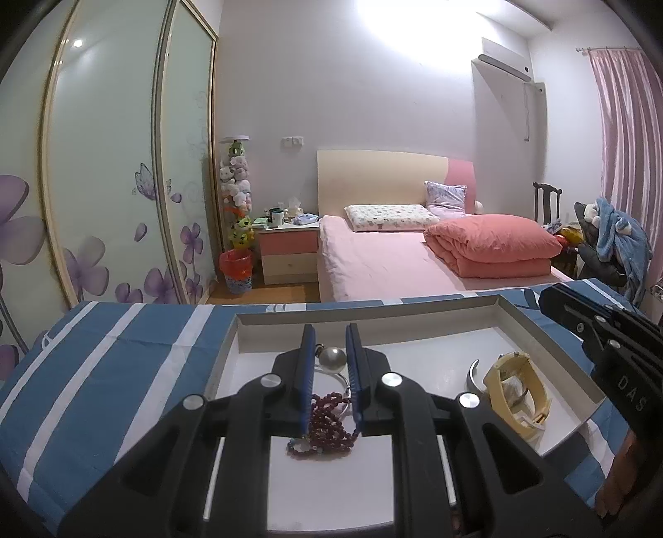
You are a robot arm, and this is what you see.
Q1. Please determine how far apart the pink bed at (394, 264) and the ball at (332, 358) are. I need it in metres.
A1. 1.15

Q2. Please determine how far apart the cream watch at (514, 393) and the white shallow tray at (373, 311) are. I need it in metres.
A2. 0.17

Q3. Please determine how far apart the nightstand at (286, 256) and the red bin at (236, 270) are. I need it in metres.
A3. 0.39

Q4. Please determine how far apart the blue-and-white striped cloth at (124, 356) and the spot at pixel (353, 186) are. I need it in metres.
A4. 1.99

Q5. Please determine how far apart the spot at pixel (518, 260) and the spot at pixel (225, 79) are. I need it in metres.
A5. 2.48

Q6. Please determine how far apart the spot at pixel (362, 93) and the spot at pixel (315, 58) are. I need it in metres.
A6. 0.52

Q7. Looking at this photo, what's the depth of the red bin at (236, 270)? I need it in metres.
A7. 1.77

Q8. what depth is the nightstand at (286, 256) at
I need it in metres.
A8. 1.88

